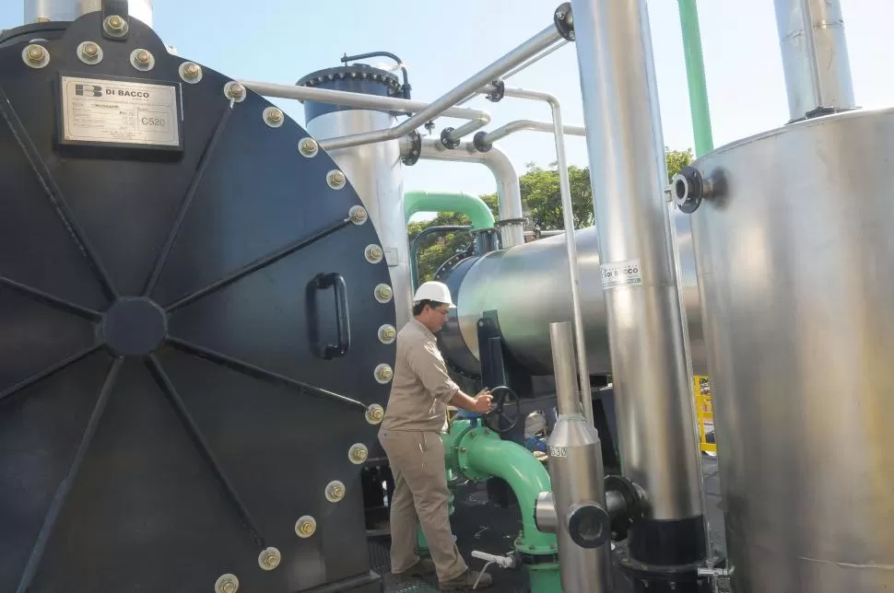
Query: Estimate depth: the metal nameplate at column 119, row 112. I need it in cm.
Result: 343.3 cm
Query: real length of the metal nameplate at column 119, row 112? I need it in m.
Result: 0.409 m
